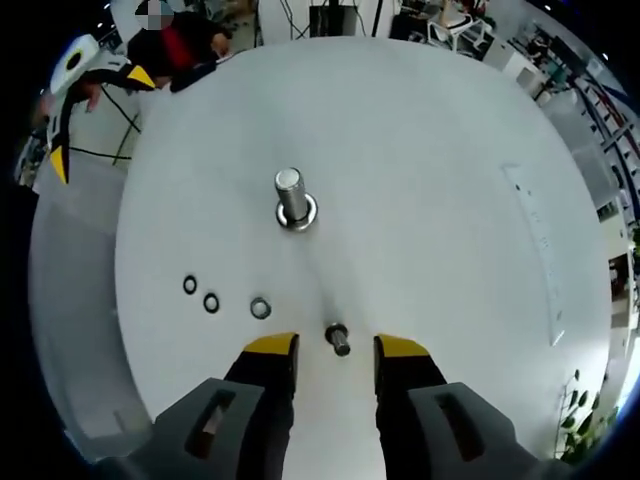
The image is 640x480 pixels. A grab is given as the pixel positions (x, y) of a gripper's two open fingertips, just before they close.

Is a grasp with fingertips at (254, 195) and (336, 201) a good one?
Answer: Yes

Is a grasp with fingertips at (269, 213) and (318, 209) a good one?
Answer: Yes

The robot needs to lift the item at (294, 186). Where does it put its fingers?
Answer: [[270, 200], [318, 199]]

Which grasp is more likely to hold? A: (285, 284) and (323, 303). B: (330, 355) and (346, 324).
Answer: B

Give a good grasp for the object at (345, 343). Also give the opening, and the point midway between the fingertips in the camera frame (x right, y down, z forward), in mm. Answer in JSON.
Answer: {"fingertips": [[331, 321], [347, 359]], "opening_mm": 31, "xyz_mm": [9, 68, 141]}

